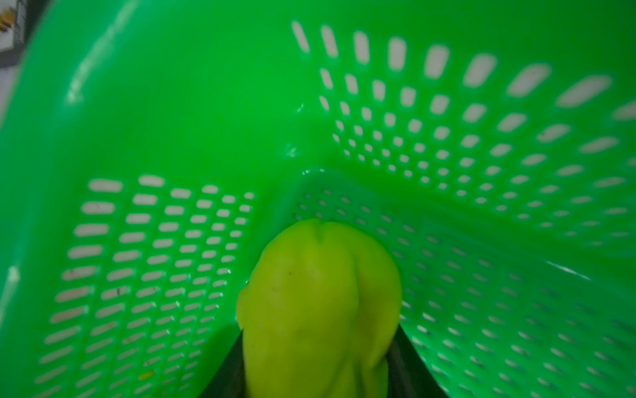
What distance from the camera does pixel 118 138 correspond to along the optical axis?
0.06m

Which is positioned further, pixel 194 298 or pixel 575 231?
pixel 194 298

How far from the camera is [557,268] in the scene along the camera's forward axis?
91mm

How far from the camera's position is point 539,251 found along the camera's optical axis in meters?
0.09

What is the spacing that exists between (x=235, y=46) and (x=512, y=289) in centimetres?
13.7

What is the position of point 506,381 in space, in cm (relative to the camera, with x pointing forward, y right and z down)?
(9.6, 8.3, 7.5)

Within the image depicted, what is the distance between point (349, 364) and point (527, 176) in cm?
7.7

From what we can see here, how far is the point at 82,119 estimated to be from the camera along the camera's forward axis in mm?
58

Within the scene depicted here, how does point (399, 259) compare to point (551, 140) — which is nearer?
point (551, 140)

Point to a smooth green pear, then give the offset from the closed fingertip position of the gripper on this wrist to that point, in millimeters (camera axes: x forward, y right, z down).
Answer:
(320,303), offset (-29, 1, -21)

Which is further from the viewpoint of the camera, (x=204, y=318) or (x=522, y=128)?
(x=204, y=318)

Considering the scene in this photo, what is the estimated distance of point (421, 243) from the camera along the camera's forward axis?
0.11 metres

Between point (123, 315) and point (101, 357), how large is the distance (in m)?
0.02

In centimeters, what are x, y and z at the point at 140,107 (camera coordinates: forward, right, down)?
(6.3, -4.9, -2.3)

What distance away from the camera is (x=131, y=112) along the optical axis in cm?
6.2

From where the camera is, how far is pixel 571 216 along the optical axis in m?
0.07

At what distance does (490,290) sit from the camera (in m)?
0.10

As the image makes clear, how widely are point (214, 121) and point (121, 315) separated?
8.5cm
